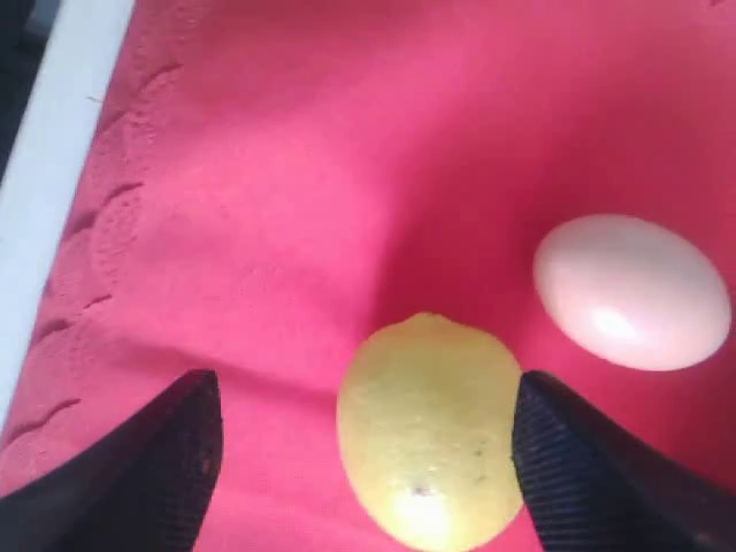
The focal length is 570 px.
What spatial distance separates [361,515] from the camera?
19.9 centimetres

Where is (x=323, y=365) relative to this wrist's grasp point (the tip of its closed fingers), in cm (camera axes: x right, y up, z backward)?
(-1.6, -0.5, -7.3)

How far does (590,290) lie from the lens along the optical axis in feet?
0.53

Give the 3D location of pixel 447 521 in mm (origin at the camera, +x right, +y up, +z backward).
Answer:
(21, -69, -147)

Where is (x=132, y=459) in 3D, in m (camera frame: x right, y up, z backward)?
(-0.033, -0.029, -0.081)

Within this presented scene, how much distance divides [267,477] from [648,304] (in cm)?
13.5

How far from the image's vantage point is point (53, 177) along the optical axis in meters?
0.19

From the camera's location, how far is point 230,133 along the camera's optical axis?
183mm

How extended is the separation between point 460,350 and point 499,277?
45mm

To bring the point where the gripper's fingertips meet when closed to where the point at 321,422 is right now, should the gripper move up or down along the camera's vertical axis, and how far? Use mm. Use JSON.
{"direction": "down", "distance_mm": 25}

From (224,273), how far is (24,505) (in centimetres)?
12.2

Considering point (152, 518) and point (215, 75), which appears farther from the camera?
point (215, 75)

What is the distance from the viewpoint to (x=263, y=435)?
0.20m

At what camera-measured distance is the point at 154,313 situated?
0.19 m

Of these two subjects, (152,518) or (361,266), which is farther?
(361,266)

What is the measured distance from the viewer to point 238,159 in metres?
0.18

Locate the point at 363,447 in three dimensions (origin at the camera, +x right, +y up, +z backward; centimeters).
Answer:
(0.0, -5.3, -15.3)

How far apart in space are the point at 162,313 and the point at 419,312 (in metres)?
0.09

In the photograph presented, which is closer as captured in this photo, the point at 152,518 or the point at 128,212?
the point at 152,518

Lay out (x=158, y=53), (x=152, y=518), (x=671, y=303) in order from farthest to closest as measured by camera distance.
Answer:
1. (x=158, y=53)
2. (x=671, y=303)
3. (x=152, y=518)

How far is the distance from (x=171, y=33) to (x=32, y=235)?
81mm

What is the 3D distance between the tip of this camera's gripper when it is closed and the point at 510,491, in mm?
56

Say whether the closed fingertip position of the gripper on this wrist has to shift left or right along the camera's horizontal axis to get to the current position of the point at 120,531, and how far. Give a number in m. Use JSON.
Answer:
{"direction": "left", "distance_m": 0.033}

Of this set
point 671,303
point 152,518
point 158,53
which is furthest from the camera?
point 158,53

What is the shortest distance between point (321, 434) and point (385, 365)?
0.06m

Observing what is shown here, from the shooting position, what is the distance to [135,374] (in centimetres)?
19.2

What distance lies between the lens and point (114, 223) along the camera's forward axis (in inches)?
7.29
